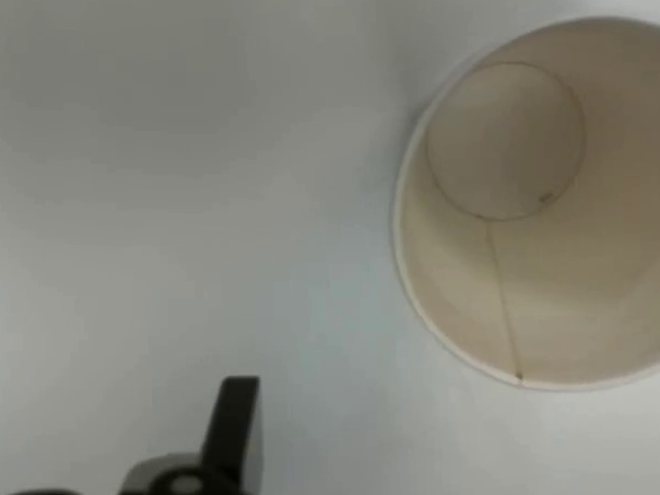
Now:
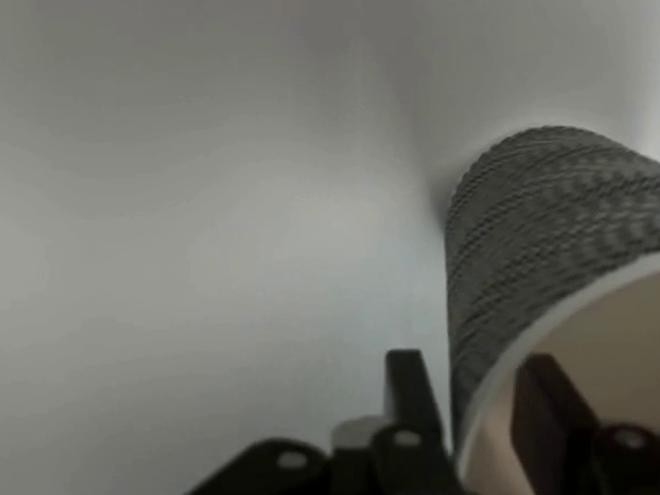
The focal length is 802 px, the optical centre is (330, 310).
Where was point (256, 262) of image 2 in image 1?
[263, 171]
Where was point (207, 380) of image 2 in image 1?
[217, 280]
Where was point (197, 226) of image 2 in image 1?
[216, 137]
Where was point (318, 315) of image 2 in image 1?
[314, 221]
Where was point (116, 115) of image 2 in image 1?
[157, 39]
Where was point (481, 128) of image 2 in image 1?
[450, 58]
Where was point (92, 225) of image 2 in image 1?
[131, 134]
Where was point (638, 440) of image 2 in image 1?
on the gripper
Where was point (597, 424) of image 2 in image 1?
on the gripper
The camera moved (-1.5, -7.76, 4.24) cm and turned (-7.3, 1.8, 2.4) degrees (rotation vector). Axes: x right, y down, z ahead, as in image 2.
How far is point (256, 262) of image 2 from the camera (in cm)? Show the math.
Match in image 1: (263, 171)
Lens distortion: small
With the camera's turn undone = (263, 171) rotated by (7.3, -1.8, -2.4) degrees = (227, 66)
Disparity in y = 66 - 262 = -196 px
Pixels from centre = 66 - 310 = -244 px
Depth = (focal length × move down - pixels from centre × move ahead) / disparity = (802 × (-7.76) - (-244) × 4.24) / (-196) = (-6223.52 - (-1034.56)) / (-196) = -5188.96 / (-196) = 26.5 cm
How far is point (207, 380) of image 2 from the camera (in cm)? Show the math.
Match in image 1: (217, 280)
Lens distortion: small
With the camera's turn undone = (217, 280) rotated by (7.3, -1.8, -2.4) degrees = (186, 182)
Disparity in y = 182 - 380 = -198 px
Pixels from centre = 182 - 310 = -128 px
Depth = (focal length × move down - pixels from centre × move ahead) / disparity = (802 × (-7.76) - (-128) × 4.24) / (-198) = (-6223.52 - (-542.72)) / (-198) = -5680.8 / (-198) = 28.7 cm
